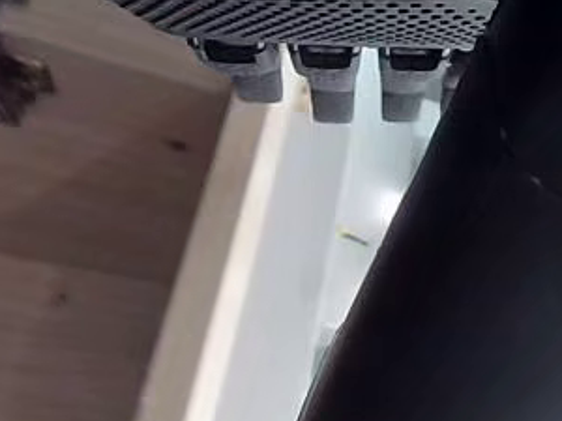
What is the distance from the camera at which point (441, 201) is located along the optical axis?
0.046m

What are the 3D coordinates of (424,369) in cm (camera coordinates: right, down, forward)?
(1.2, 1.4, 4.8)

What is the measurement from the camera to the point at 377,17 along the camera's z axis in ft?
0.256

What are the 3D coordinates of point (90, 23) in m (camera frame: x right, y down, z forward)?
(-0.080, -0.082, 0.274)

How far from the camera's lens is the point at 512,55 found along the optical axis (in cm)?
4.2

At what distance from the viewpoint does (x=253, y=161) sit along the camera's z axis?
0.235 metres

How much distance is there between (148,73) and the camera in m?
0.291

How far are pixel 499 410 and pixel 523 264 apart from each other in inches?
0.57

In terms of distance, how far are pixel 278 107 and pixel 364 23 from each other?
165 millimetres

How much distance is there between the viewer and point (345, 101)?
0.493 feet

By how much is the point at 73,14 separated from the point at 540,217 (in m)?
0.266

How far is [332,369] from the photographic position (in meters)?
0.059

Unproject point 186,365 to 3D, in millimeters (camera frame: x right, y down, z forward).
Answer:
(-32, 55, 213)

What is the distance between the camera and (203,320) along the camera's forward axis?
21.8cm

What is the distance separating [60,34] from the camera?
0.932 feet

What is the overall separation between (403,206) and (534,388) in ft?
0.069
